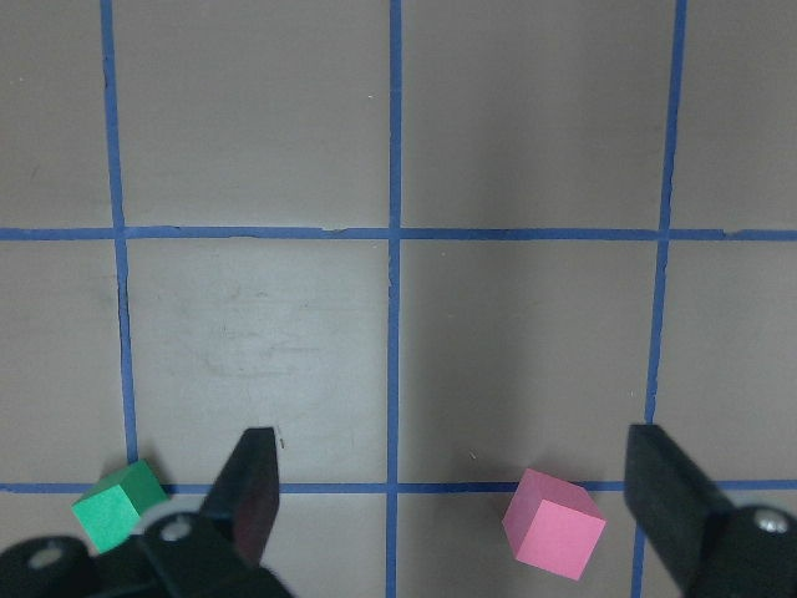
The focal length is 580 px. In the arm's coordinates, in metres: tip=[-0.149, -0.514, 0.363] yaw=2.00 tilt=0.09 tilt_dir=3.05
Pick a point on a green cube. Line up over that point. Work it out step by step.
Green cube: at (112, 507)
Going straight down, the gripper lands at: (411, 290)
Offset right in the picture ≈ -0.255 m
Offset up in the picture ≈ -0.175 m
Picture right, in the arm's axes = (cos(yaw), sin(yaw)) = (cos(2.00), sin(2.00)) = (-0.416, 0.909)
Picture up, in the arm's axes = (-sin(yaw), cos(yaw)) = (-0.909, -0.416)
Move = offset right × picture right + offset up × picture up = -0.255 × (-0.416, 0.909) + (-0.175) × (-0.909, -0.416) = (0.265, -0.159) m
New position = tip + move = (-0.149, -0.514) + (0.265, -0.159) = (0.116, -0.673) m
Distance to move = √(0.265² + (-0.159)²) = 0.309 m
Lined up to begin with (within 0.02 m)? 0.309 ≥ 0.02, so no
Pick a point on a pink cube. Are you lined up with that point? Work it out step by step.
Pink cube: at (554, 523)
Going straight down, the gripper lands at: (411, 290)
Offset right in the picture ≈ 0.115 m
Offset up in the picture ≈ -0.193 m
Picture right, in the arm's axes = (cos(yaw), sin(yaw)) = (cos(2.00), sin(2.00)) = (-0.416, 0.909)
Picture up, in the arm's axes = (-sin(yaw), cos(yaw)) = (-0.909, -0.416)
Move = offset right × picture right + offset up × picture up = 0.115 × (-0.416, 0.909) + (-0.193) × (-0.909, -0.416) = (0.128, 0.185) m
New position = tip + move = (-0.149, -0.514) + (0.128, 0.185) = (-0.021, -0.329) m
Distance to move = √(0.128² + 0.185²) = 0.225 m
Lined up (within 0.02 m)? 0.225 ≥ 0.02, so no
